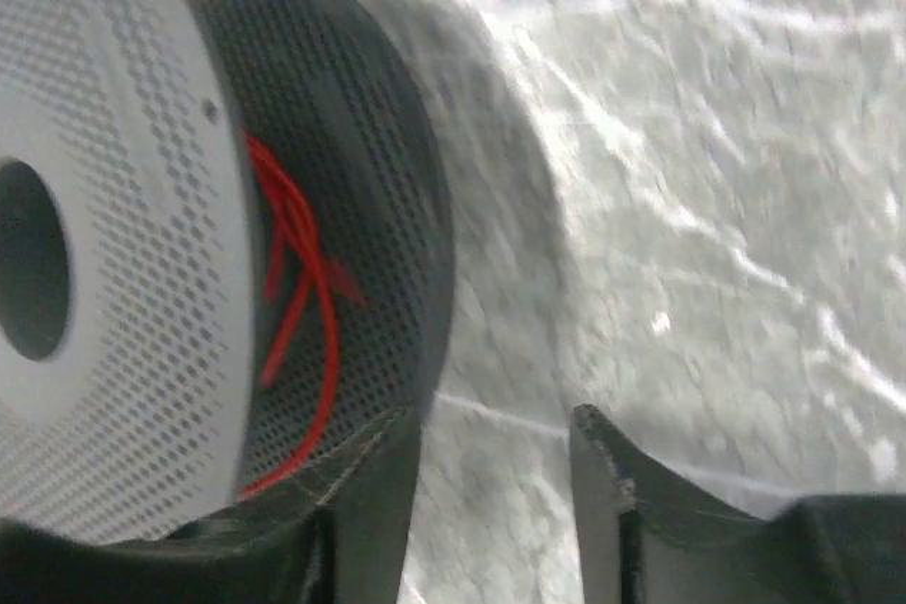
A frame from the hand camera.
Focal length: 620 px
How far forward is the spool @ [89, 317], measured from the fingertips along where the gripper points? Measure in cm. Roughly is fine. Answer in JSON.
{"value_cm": 2}

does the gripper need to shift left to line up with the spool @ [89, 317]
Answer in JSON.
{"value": true}

